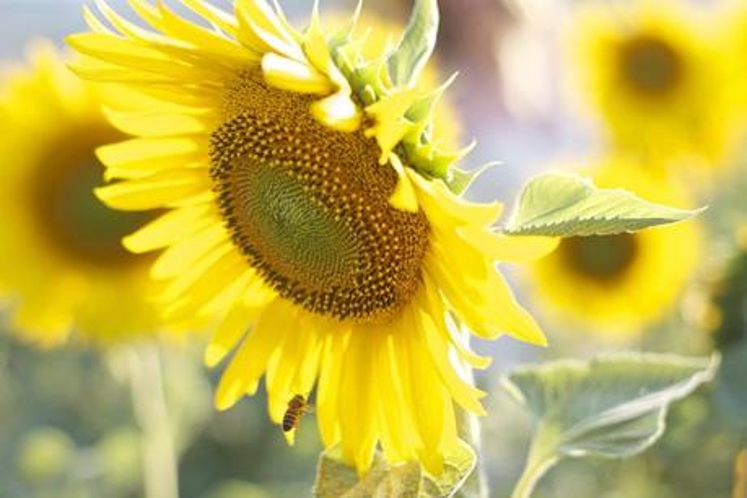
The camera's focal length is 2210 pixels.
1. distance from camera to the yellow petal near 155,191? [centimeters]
Close to 107.3 cm.
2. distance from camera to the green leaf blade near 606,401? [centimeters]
Close to 104.6 cm.
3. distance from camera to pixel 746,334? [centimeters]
Close to 141.4 cm.
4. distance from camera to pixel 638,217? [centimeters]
Close to 86.1 cm.
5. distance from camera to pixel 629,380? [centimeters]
Close to 104.7 cm.
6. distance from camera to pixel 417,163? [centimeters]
Close to 93.3 cm.
